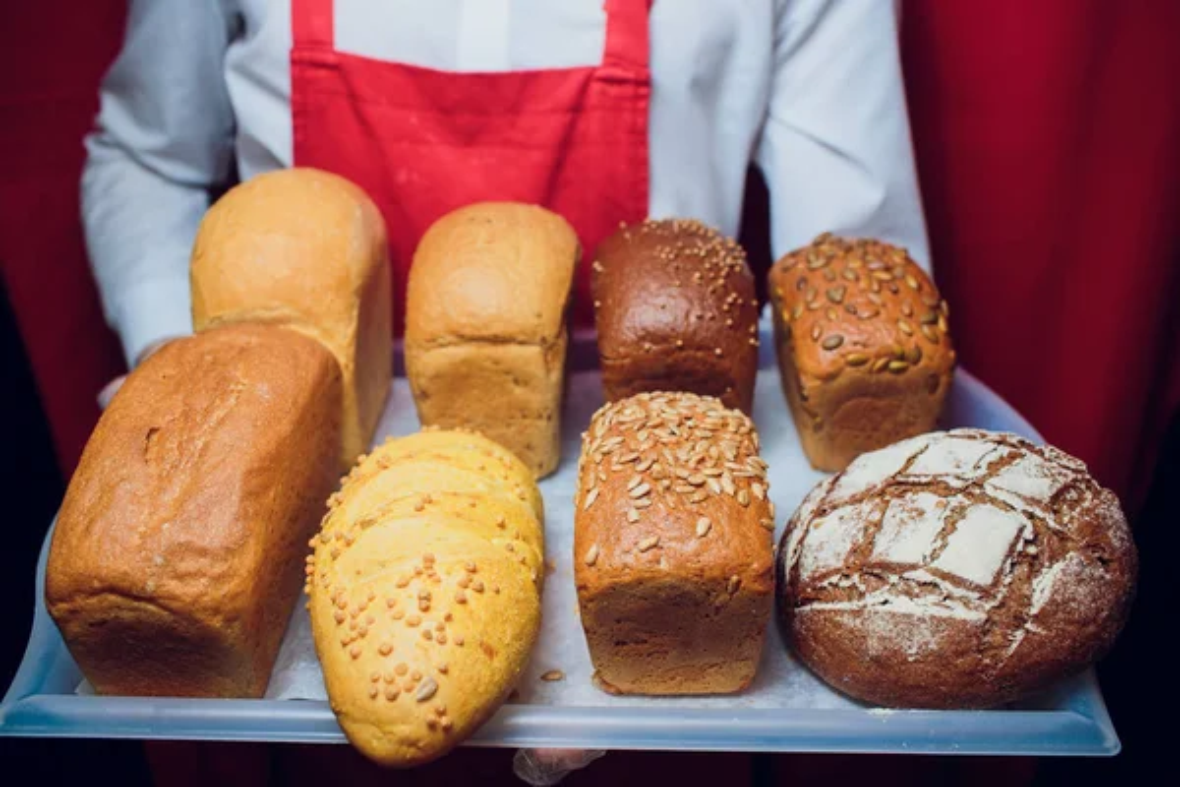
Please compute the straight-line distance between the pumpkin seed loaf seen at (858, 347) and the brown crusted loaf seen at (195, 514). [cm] 37.7 cm.
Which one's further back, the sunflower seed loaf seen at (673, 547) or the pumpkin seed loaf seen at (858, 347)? The pumpkin seed loaf.
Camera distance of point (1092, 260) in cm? 104.8 cm.
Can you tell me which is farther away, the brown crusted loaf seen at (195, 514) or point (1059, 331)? Point (1059, 331).
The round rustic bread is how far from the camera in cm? 76.9 cm.
